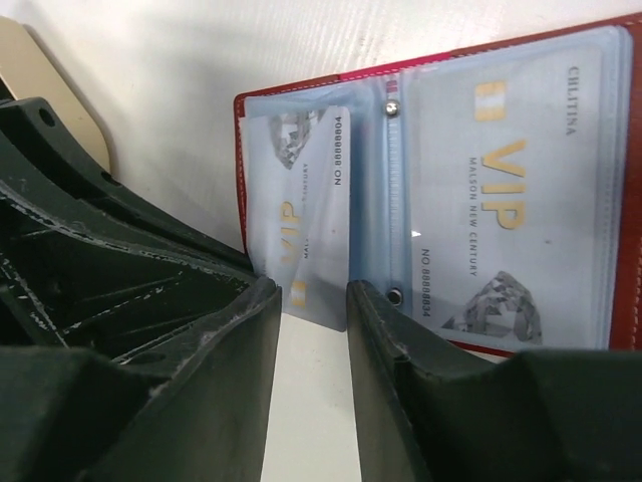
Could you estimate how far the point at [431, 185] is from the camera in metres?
0.135 metres.
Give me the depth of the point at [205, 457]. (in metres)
0.064 metres.
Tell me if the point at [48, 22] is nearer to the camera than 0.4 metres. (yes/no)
Yes.
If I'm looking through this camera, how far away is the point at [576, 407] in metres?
0.030 metres.
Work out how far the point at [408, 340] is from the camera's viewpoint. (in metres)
0.085 metres.
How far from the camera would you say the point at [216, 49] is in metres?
0.189 metres.
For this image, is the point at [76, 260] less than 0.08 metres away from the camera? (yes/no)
No.
